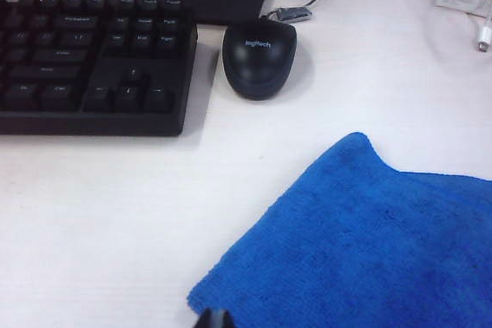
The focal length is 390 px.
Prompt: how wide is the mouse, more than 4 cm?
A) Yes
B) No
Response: A

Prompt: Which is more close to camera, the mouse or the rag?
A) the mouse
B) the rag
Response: B

